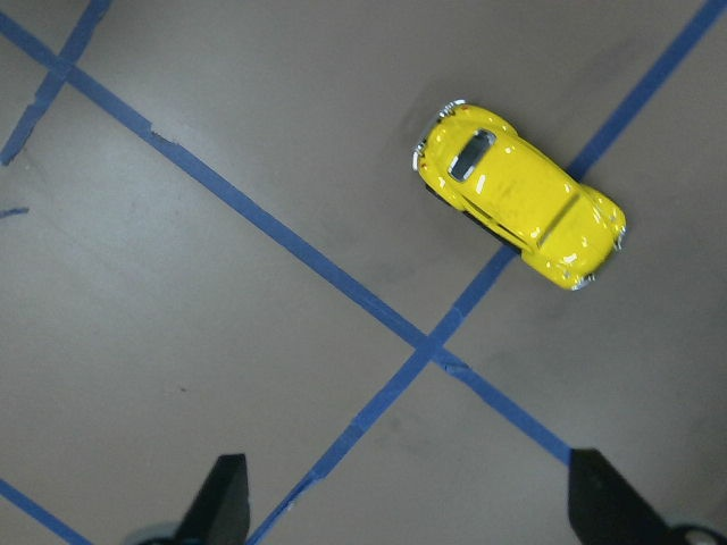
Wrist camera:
Question: I'm about to grab the car. How wide is it in cm?
Answer: 4.3

Question: What's the end-to-end length of the car in cm?
Answer: 11.0

Question: Tell me the distance from the camera to the car. In cm, please.
Answer: 24.6

